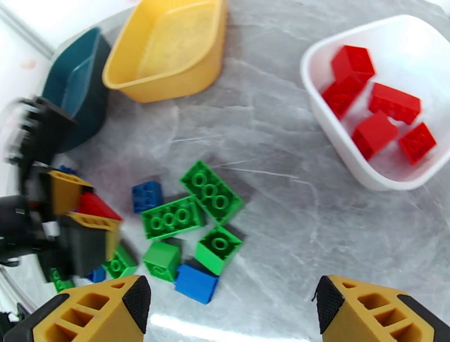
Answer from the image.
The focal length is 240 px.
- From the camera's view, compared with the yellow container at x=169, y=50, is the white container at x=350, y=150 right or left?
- right
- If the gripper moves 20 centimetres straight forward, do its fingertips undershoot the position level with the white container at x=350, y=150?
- no
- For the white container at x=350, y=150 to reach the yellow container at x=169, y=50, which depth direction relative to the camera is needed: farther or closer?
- farther
